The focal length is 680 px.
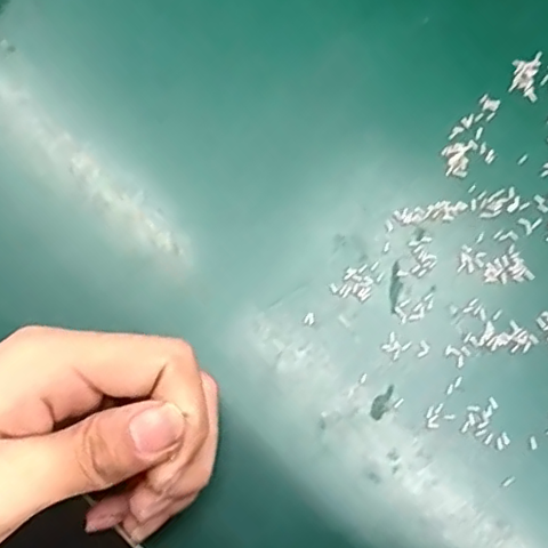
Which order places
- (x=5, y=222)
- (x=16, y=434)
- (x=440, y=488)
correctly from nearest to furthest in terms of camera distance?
(x=16, y=434) < (x=440, y=488) < (x=5, y=222)

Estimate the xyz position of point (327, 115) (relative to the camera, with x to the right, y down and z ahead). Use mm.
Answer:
(24, -69, 295)

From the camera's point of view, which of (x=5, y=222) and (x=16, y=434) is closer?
(x=16, y=434)

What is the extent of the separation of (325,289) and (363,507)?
85mm

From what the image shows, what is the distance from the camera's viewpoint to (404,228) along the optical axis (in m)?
0.279

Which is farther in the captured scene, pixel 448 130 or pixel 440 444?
pixel 448 130

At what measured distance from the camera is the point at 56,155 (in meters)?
0.291

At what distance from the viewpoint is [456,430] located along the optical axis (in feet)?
0.853

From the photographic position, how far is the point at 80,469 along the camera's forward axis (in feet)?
0.639

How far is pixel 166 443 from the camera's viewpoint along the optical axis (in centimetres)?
19.5

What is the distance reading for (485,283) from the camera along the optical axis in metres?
0.272

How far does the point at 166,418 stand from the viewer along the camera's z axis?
196 millimetres

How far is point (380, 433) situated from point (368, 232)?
81mm

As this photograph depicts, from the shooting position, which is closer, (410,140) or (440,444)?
(440,444)

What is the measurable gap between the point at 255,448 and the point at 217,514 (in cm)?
2.8

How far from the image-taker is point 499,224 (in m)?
0.278

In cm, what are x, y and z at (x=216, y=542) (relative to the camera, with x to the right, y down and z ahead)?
(-2.1, 10.0, 25.1)

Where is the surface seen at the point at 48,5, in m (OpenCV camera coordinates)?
(-0.102, -0.122, 0.312)

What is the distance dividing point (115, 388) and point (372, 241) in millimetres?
125

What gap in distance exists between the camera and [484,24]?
29.9 centimetres

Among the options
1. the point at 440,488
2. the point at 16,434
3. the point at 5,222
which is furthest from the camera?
the point at 5,222

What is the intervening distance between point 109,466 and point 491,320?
0.515 feet

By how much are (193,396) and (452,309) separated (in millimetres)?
118
